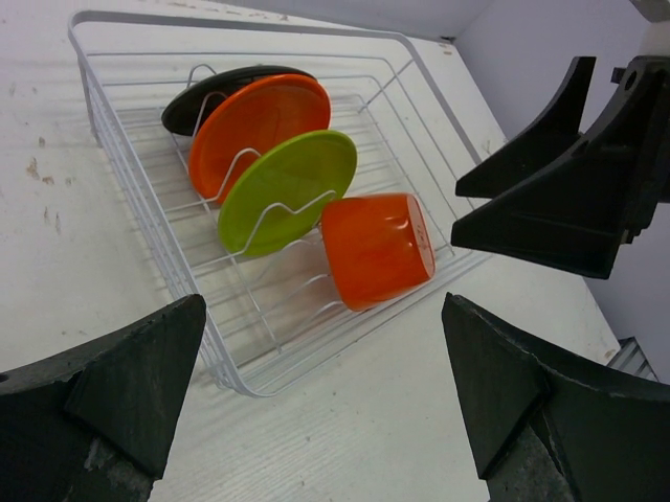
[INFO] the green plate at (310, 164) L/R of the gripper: Left
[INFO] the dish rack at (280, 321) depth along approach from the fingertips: 5.5 inches
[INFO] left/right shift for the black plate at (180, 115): Left: 5.0 inches
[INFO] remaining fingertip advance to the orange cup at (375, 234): 6.5 inches
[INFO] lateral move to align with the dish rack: Left: 2.0 inches
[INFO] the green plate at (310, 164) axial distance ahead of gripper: 8.3 inches
